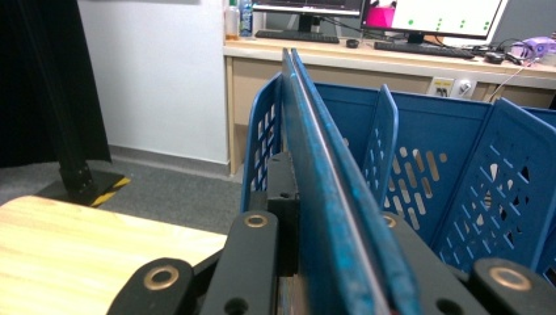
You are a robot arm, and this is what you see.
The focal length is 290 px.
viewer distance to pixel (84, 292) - 346 mm
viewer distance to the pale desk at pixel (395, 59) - 1234 mm
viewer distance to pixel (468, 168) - 231 mm
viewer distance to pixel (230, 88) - 1408 mm
